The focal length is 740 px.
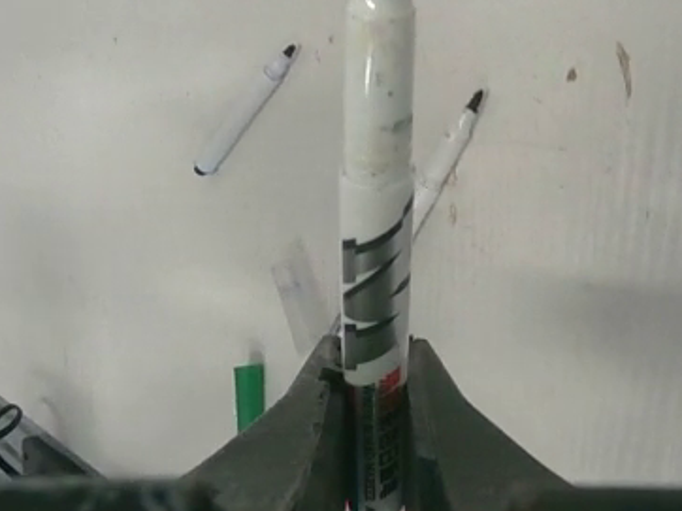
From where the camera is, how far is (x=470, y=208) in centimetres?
23.9

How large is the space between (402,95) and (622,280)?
0.446 feet

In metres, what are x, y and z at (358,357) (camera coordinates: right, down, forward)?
(0.003, 0.015, 0.108)

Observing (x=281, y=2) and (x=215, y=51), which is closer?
(x=281, y=2)

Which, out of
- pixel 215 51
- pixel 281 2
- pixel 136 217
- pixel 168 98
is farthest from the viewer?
pixel 136 217

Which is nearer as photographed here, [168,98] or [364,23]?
[364,23]

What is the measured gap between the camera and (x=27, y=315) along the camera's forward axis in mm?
572

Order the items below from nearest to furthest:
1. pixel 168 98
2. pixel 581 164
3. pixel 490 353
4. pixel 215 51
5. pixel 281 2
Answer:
pixel 581 164, pixel 490 353, pixel 281 2, pixel 215 51, pixel 168 98

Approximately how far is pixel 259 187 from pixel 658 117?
0.184 metres

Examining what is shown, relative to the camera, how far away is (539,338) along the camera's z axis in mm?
220

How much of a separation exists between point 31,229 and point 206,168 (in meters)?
0.264

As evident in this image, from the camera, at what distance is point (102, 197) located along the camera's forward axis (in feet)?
1.490

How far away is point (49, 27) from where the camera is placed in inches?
19.84

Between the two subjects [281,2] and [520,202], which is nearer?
[520,202]

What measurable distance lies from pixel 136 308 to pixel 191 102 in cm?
13.0

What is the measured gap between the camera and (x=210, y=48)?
353 mm

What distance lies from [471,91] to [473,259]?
0.178 feet

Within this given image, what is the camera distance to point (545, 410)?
0.220m

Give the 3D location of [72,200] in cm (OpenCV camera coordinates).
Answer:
(-17.5, -3.6, 49.1)

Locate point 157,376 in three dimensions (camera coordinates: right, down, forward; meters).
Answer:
(-0.102, 0.067, 0.414)

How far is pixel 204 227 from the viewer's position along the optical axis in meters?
0.365

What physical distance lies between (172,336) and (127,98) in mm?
137

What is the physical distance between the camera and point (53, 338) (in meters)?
0.533
